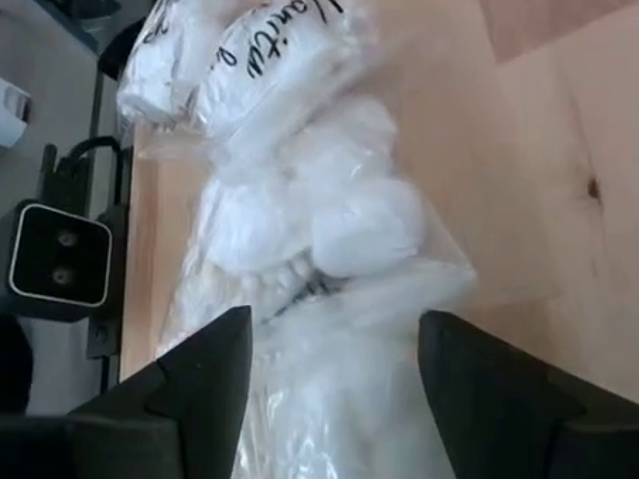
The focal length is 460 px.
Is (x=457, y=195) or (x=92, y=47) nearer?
(x=457, y=195)

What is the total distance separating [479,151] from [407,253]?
1.74 inches

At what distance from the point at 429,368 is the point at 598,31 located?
4.21 inches

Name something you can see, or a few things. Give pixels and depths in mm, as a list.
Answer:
- packet (325, 294): 126 mm

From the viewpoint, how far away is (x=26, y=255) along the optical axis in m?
0.18

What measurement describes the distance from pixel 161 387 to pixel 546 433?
2.09 inches

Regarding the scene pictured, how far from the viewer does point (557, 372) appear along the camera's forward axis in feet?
0.24

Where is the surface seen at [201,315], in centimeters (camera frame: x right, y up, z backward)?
(-3.7, -2.4, -14.0)

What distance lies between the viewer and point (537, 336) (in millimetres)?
120

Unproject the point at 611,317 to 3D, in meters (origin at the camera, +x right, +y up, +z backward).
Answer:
(0.070, -0.019, -0.113)

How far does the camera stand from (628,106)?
12.4cm

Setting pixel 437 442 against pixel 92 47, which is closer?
pixel 437 442

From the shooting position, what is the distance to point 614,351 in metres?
0.11

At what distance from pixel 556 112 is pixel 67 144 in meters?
2.40

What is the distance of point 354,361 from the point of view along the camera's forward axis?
119 mm

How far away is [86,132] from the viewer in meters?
2.04

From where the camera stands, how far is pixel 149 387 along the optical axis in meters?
0.07

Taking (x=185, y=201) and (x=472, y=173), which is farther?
(x=185, y=201)
